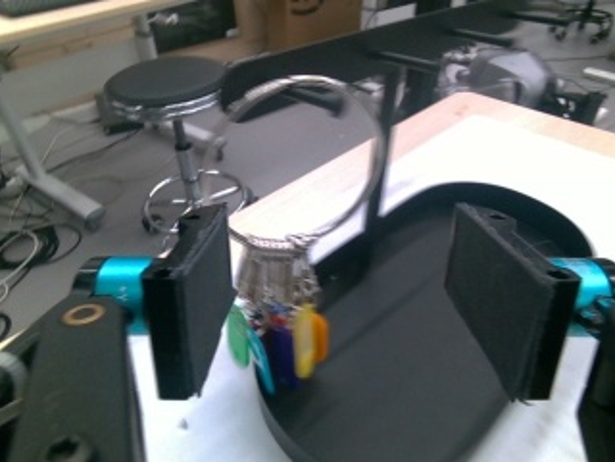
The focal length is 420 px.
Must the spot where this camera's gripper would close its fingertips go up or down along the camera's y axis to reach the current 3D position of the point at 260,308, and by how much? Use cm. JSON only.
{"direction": "down", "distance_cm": 3.4}

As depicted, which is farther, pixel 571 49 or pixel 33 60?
pixel 571 49

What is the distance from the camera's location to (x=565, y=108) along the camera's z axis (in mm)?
1732

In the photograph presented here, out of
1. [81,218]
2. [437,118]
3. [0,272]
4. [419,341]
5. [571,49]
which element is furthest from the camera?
[571,49]

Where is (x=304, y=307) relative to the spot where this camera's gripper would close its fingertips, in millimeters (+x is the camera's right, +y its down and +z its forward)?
(-10, 35, 118)

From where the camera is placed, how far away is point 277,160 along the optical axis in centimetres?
168.0

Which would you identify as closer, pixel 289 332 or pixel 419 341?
pixel 289 332

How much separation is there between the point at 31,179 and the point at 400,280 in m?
1.60

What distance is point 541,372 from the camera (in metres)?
0.08

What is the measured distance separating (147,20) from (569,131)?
155.3 centimetres

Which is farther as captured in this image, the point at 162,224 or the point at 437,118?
the point at 162,224

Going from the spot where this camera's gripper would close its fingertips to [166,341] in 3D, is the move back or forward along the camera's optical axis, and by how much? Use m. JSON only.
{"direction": "back", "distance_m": 0.038}

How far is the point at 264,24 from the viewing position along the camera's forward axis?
8.356ft

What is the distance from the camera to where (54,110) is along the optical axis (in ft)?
6.85

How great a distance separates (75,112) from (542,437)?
237.2 cm

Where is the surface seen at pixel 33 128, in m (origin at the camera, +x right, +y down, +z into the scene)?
(-1.306, -0.490, 1.963)

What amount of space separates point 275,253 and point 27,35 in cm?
112.4

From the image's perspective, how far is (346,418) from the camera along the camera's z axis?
0.25m

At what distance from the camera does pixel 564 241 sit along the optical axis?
35.0cm

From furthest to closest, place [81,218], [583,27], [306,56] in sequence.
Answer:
[583,27] → [81,218] → [306,56]

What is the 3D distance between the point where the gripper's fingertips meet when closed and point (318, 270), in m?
0.21

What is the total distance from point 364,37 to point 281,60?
53 millimetres

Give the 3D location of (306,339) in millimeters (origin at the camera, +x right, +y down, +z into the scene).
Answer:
(-1, 62, 239)

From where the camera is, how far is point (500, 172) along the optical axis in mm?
459

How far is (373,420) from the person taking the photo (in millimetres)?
252

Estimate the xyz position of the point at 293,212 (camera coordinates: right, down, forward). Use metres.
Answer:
(-0.015, -0.019, 0.431)

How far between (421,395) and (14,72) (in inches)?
64.79
